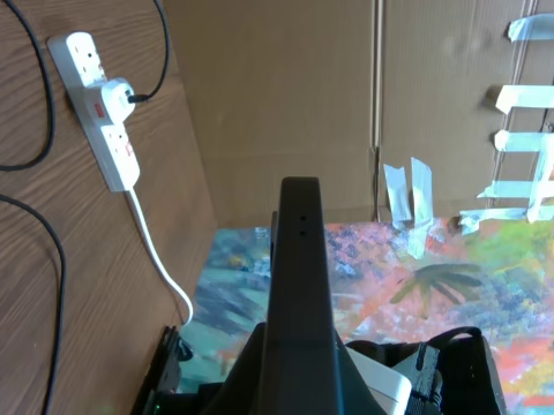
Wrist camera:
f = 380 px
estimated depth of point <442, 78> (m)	0.821
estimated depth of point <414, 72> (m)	0.820
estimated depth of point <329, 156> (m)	0.941
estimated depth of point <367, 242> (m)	1.087
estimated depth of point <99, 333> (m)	0.504
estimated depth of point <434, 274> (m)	1.132
